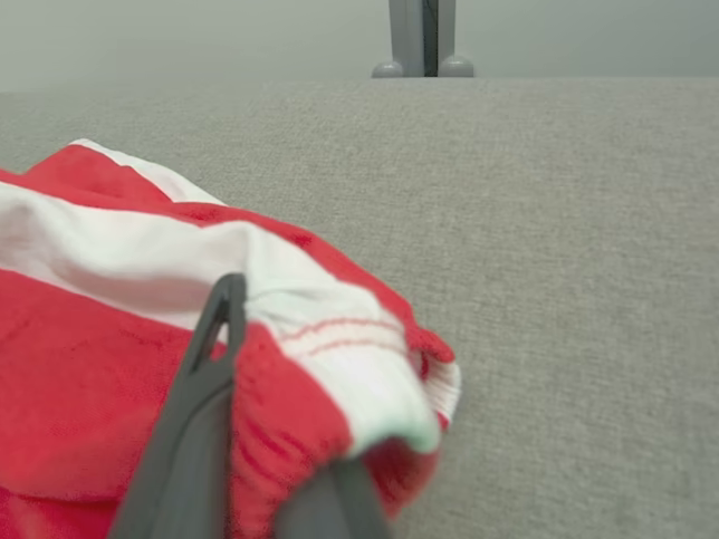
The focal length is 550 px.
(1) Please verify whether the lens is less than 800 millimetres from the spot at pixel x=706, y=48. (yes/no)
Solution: Yes.
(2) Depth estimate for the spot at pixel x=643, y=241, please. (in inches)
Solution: Maybe 9.3 inches.
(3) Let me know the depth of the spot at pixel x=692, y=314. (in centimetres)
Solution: Roughly 20.8 centimetres from the viewpoint.
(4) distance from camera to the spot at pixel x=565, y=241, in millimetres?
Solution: It's 238 millimetres away.
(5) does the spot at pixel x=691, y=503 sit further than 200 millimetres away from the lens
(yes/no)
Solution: No.
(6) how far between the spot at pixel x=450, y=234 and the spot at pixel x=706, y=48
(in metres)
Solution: That's roughly 0.504 metres.
